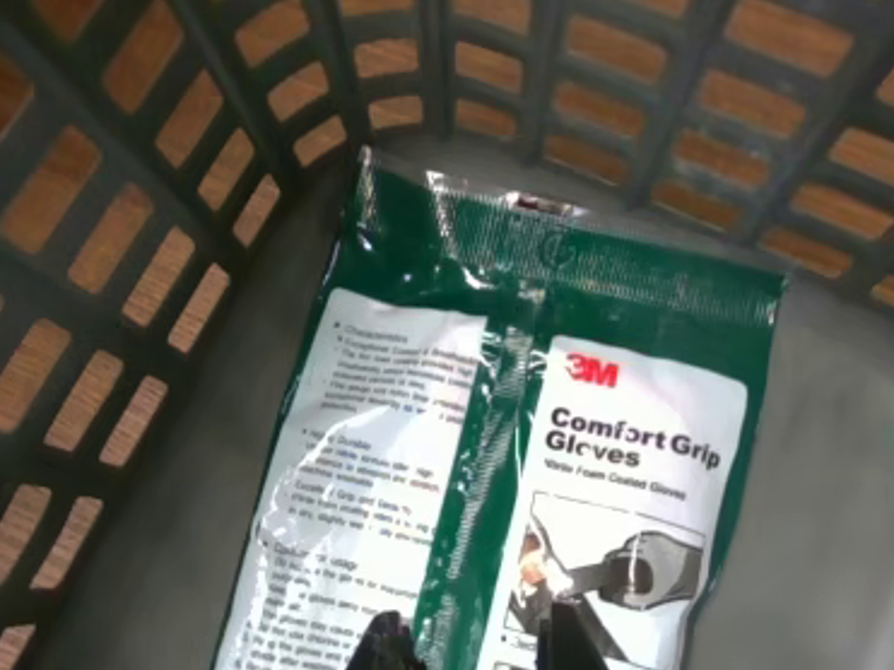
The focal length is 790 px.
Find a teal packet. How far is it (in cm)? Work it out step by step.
Location: (521, 420)
Opposite edges: (265, 475), (702, 596)
Span in the image = √((702 − 265)² + (596 − 475)²) = 453 px
Actual span ≈ 13.1 cm
Distance from the camera = focal length × actual span / span in the image = 790 × 13.1 / 453 = 22.8 cm
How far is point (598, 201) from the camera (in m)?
0.243
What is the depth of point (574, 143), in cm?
23.0
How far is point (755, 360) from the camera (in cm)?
23.6
